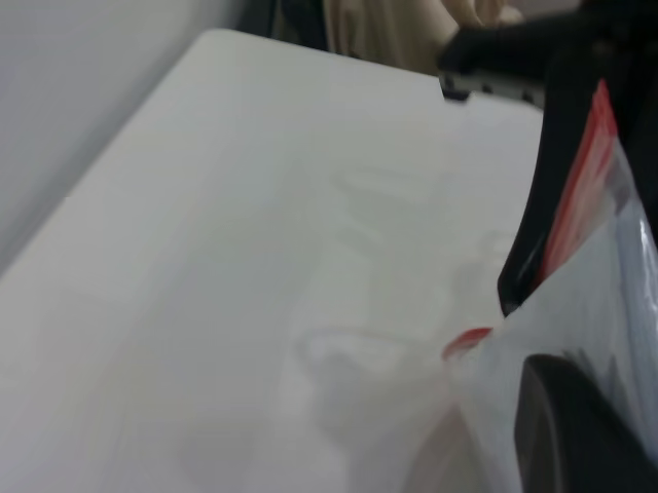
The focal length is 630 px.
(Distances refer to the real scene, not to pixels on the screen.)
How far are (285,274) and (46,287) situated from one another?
139mm

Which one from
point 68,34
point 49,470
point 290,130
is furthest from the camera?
point 290,130

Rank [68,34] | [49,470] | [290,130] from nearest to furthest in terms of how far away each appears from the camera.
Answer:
[49,470], [68,34], [290,130]

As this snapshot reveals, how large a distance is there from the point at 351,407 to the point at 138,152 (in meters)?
0.261

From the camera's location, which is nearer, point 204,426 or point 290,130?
point 204,426

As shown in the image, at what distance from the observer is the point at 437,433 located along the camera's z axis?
1.083 ft

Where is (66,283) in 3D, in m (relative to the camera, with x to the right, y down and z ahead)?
(-0.156, 0.017, 0.368)

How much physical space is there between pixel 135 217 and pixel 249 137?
13.1 cm

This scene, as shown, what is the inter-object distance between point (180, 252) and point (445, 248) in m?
0.182

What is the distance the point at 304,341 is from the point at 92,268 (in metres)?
0.136

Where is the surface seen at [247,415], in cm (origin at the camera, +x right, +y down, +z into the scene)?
(-4.5, 8.3, 32.2)

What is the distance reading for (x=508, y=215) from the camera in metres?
0.483

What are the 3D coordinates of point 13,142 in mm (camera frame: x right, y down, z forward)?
(-182, -64, 360)

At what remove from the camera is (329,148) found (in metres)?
0.517

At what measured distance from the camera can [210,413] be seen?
320 millimetres

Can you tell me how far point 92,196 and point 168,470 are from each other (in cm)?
21.3

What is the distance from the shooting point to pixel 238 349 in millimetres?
354

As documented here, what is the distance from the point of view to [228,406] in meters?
0.325

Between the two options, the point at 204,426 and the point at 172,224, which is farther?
the point at 172,224

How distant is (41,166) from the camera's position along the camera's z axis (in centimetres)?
39.2

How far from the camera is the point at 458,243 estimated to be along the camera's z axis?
450mm

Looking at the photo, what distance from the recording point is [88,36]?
0.418 metres

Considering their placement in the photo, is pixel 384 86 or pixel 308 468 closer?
pixel 308 468
